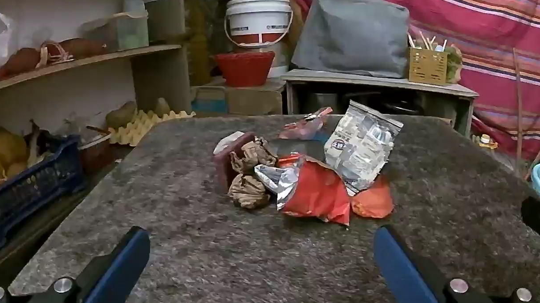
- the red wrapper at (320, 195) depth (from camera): 27.7 cm.
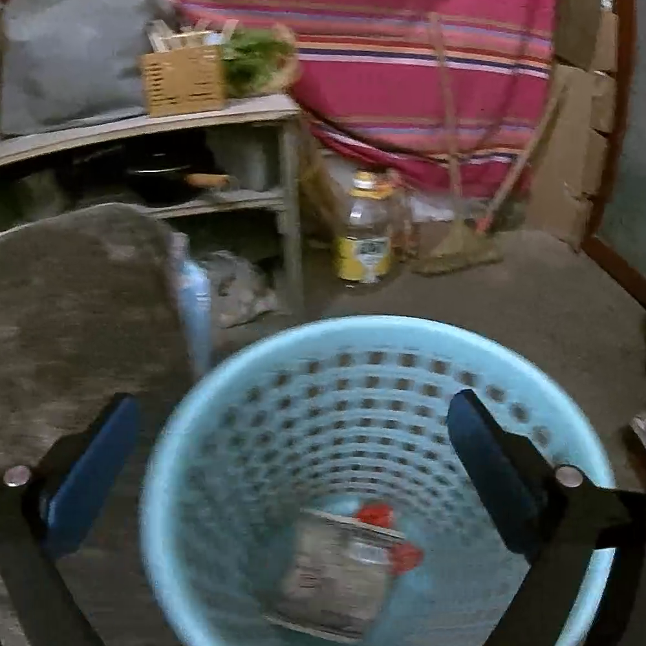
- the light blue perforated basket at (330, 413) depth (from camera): 29.9 cm.
